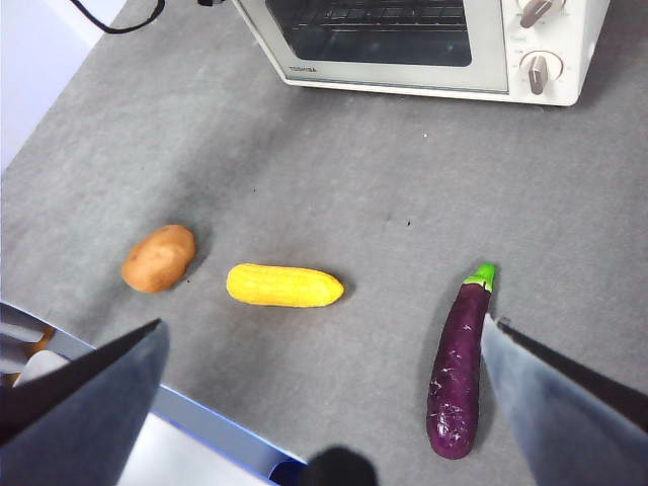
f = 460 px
Moving sideways at a steady speed, the eggplant would exit the picture quickest by heading which way, left or right?
(A) left
(B) right
-> (B)
For the eggplant to have a larger x coordinate than the corn, which way must the x-axis increase across the image: right or left?
(A) right
(B) left
-> (A)
